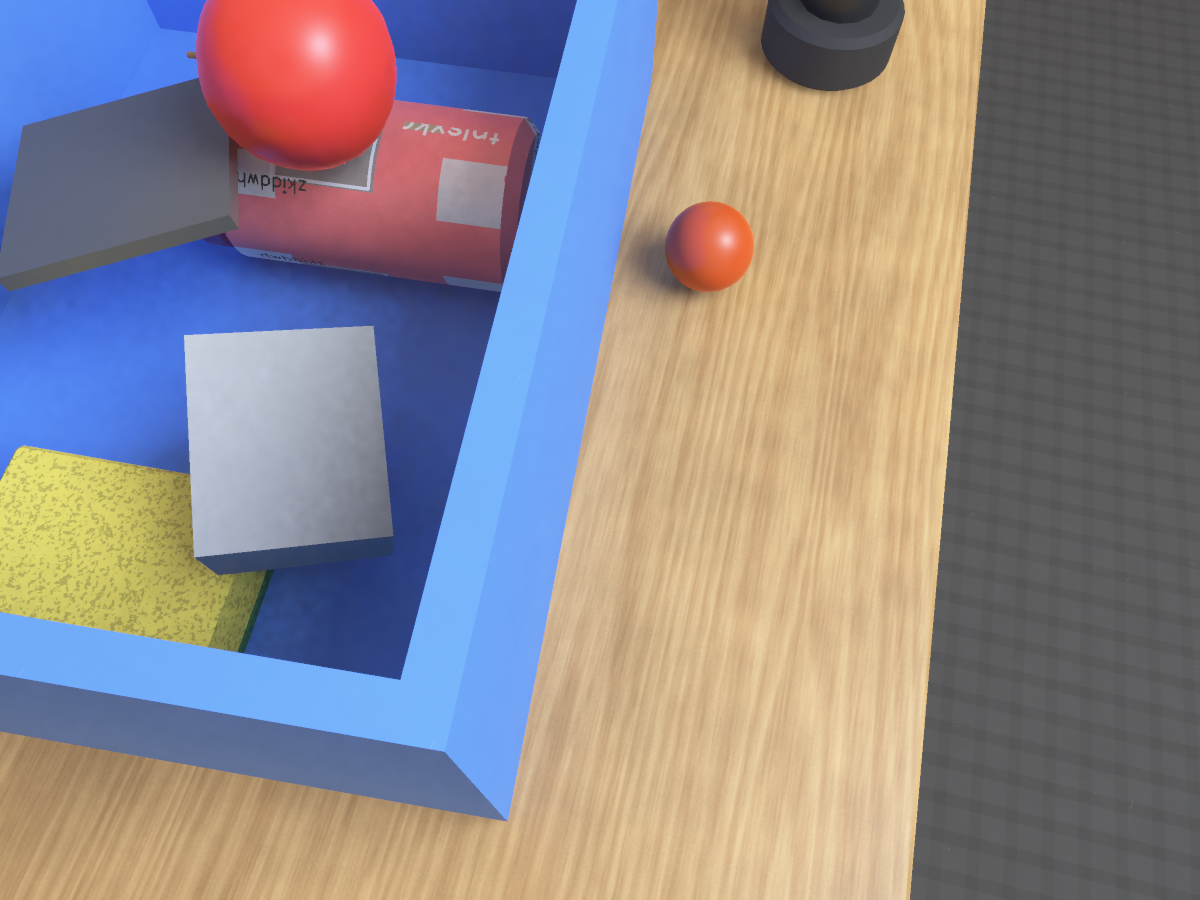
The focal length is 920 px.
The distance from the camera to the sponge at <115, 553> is 35.0 centimeters.
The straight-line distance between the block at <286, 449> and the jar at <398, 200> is 13.1 centimeters.
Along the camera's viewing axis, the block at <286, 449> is 31.7 centimeters out.
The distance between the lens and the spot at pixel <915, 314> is 45.2 centimeters.
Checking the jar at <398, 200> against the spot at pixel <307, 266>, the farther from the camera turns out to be the spot at pixel <307, 266>.
